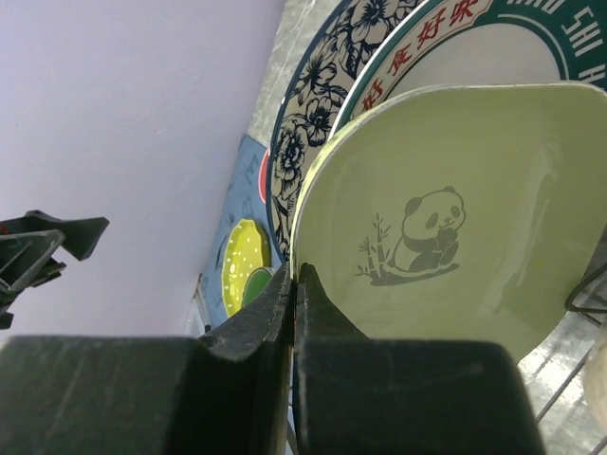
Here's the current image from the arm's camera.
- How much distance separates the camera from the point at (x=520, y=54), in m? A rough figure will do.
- 0.19m
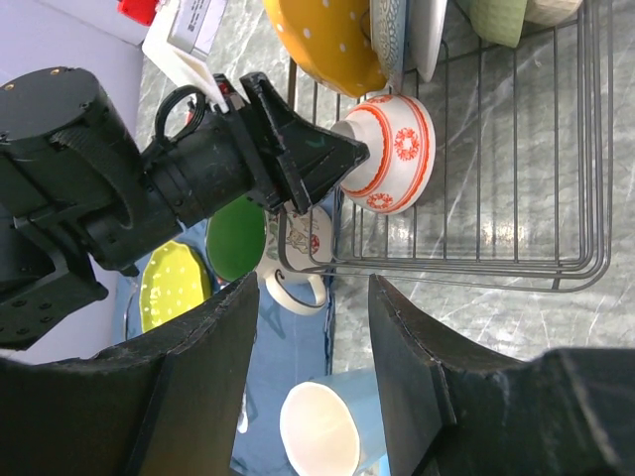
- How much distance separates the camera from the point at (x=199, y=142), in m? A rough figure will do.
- 0.26m
